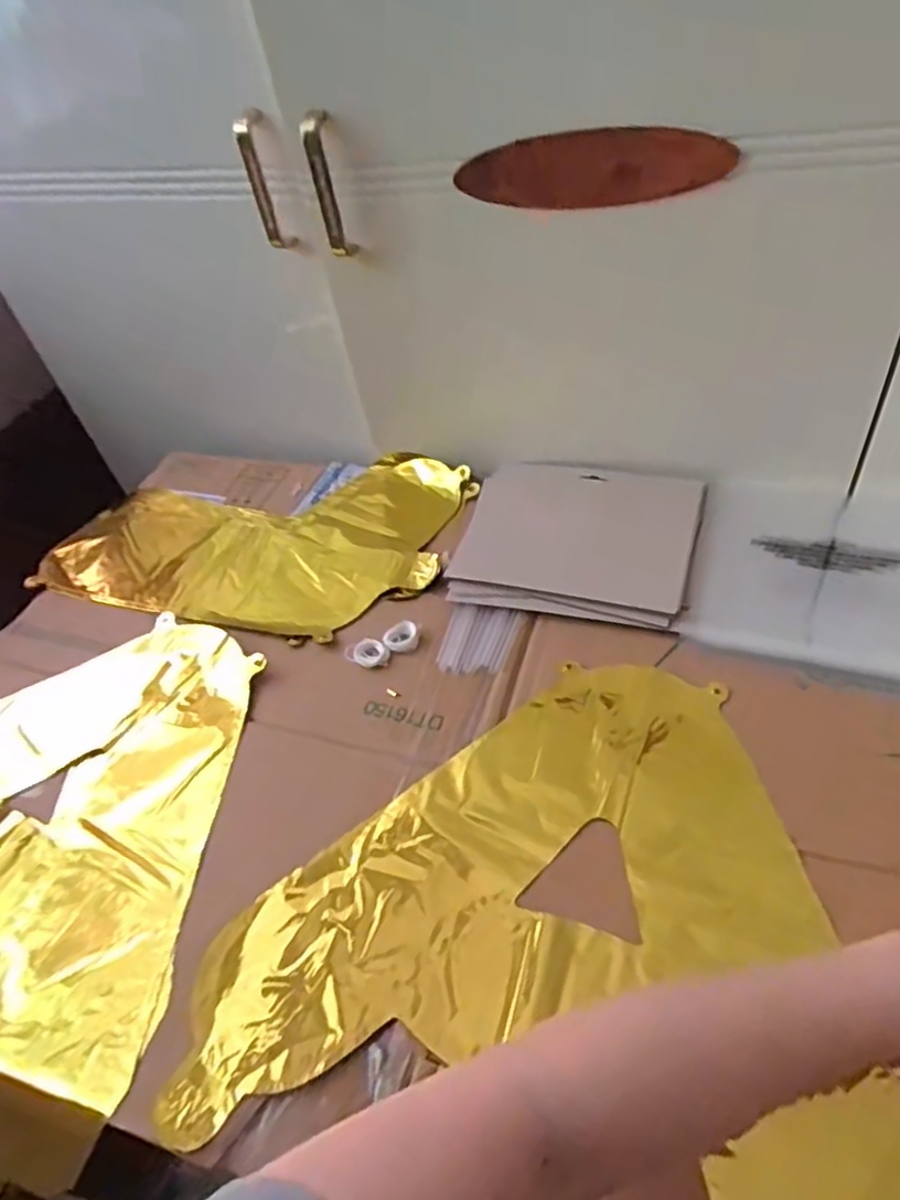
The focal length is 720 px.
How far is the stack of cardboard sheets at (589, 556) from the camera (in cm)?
63.2
